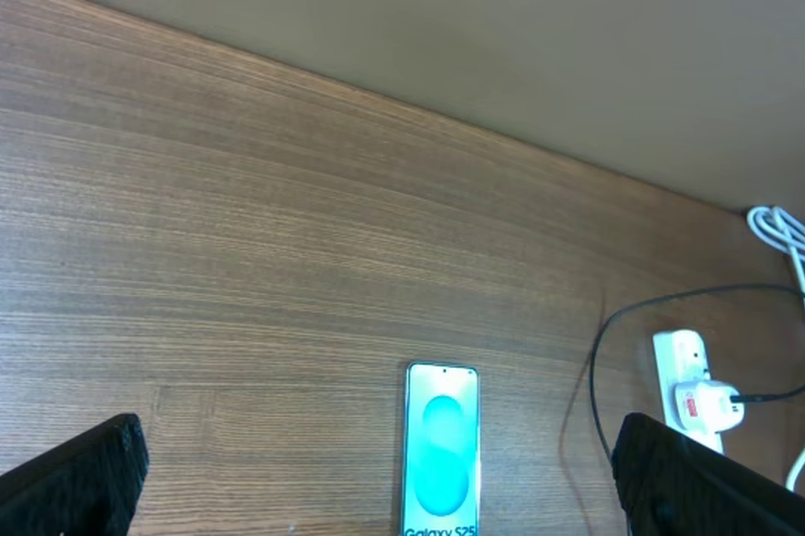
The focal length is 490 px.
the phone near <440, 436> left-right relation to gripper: Right.
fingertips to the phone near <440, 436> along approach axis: 22.7 cm.
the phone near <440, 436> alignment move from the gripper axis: 4.7 cm right and 22.9 cm down.
